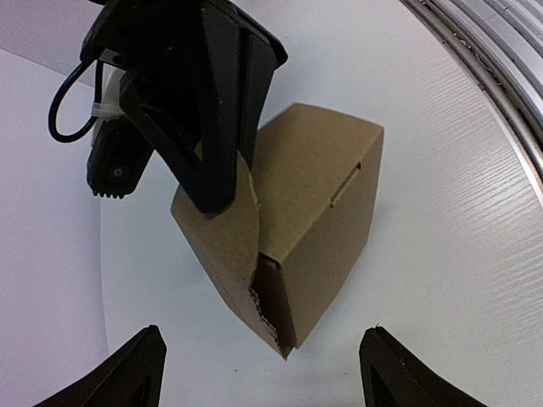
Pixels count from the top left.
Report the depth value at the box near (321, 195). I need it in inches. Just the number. 5
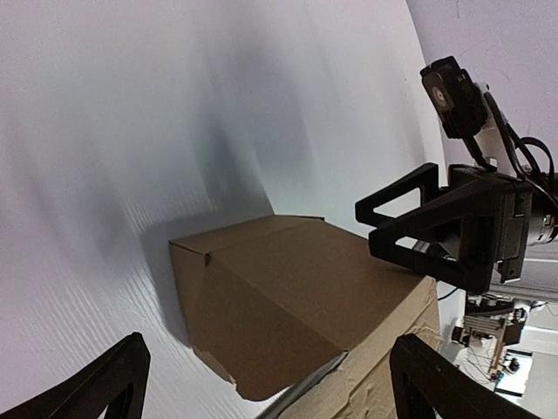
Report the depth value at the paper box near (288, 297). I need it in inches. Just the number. 6
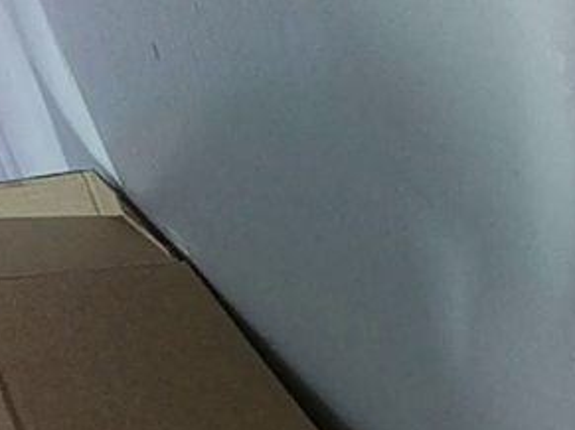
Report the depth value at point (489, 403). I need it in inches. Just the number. 3
